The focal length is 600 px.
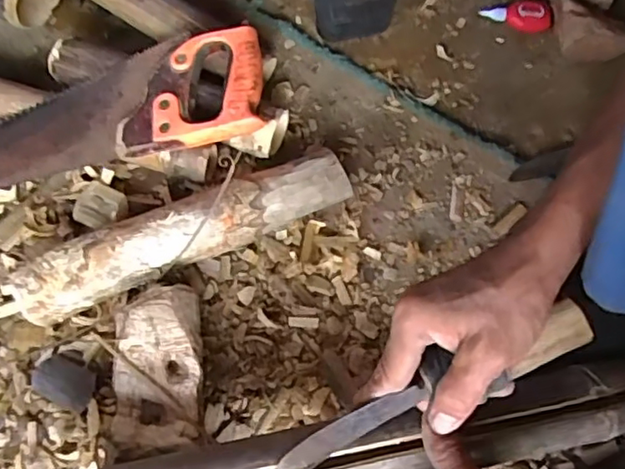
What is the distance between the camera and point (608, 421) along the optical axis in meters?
0.472

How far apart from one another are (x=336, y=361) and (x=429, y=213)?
0.176 m

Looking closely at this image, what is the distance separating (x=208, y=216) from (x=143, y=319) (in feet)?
0.347

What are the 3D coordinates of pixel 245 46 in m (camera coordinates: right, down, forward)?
(-0.066, -0.183, 0.573)

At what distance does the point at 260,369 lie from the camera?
1.796 ft

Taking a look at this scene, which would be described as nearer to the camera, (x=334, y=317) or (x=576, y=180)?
(x=576, y=180)

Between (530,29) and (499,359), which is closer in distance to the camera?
(499,359)

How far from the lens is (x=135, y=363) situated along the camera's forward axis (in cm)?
50.6

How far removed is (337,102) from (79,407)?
1.307 feet

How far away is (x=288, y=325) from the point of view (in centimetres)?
56.3

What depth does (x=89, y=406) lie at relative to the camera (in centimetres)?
53.3

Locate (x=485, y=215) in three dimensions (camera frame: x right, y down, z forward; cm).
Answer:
(17.2, -2.0, 60.4)

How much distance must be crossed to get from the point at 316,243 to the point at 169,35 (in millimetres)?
276

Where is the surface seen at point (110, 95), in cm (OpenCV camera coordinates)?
(-20.6, -14.2, 60.0)

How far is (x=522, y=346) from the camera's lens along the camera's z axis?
0.376 metres

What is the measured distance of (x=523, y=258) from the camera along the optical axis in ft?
1.263

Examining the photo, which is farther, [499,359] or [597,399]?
[597,399]

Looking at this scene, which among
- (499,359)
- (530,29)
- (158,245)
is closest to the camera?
(499,359)

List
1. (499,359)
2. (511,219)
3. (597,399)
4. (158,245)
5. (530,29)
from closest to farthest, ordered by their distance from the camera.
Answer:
(499,359), (597,399), (158,245), (511,219), (530,29)

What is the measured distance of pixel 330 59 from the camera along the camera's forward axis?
682 mm

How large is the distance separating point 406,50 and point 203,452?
1.586 feet

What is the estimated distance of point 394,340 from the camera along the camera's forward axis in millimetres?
401

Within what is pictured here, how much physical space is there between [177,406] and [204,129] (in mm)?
247
